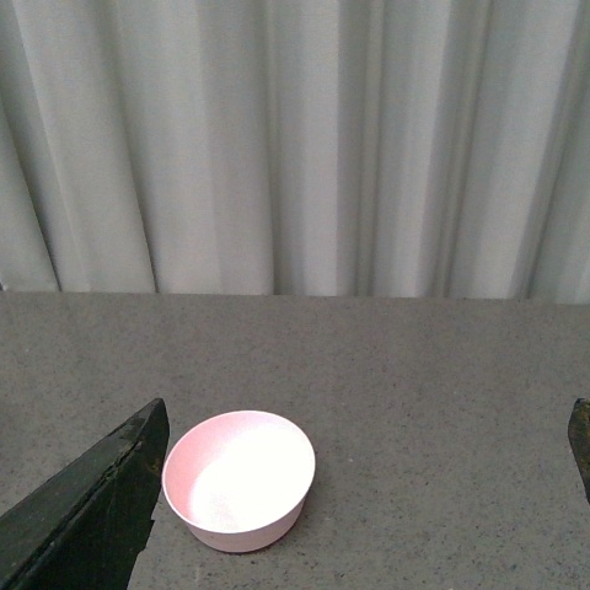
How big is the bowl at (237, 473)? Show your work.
Real size ≈ 11.7 cm
Edge pixels: (187, 523), (300, 430)
Size in pixels = sqrt((300 - 187)^2 + (523 - 430)^2) = 146 px
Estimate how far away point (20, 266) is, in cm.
70.3
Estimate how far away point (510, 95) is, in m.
0.600
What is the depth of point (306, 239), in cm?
69.7
